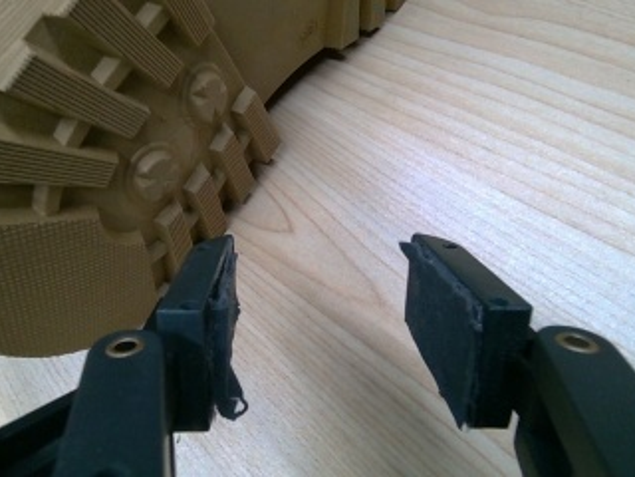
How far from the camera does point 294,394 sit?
4.86 inches

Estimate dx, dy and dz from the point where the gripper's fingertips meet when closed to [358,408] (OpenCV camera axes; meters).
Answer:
(0.011, 0.040, 0.007)

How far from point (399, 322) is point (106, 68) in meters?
0.100

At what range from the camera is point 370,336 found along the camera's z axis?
0.418 feet

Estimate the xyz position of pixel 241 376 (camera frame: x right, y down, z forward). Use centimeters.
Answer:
(-2.3, 4.1, 12.8)

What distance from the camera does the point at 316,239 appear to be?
145 mm

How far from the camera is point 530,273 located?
128 mm

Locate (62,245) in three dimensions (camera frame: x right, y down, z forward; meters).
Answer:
(-0.059, 0.002, 0.094)

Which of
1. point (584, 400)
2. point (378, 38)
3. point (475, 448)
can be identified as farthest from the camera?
point (378, 38)

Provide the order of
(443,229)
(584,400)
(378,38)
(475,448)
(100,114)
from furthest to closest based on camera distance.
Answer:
(378,38)
(443,229)
(475,448)
(100,114)
(584,400)

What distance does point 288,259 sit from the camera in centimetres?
14.3

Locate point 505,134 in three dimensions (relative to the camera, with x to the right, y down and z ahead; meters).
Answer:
(0.063, -0.035, 0.150)

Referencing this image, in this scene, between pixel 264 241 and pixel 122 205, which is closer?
pixel 122 205

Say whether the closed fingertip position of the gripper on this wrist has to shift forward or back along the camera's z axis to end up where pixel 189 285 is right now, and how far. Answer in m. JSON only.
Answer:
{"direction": "back", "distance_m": 0.037}

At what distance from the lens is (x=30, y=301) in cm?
9.4

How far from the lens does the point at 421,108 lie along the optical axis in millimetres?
161

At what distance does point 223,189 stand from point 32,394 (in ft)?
0.303

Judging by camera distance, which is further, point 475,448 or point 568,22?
point 568,22

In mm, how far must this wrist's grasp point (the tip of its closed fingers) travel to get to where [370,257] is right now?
30

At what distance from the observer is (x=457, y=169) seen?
147 mm

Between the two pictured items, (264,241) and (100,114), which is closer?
(100,114)

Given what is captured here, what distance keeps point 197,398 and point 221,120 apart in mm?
83

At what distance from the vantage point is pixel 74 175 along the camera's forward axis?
0.293 feet

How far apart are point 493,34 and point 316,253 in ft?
0.365

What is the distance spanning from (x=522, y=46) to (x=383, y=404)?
0.138m

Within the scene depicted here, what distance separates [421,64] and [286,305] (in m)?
0.107

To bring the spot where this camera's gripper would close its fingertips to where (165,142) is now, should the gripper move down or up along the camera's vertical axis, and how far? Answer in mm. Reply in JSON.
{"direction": "up", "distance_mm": 32}
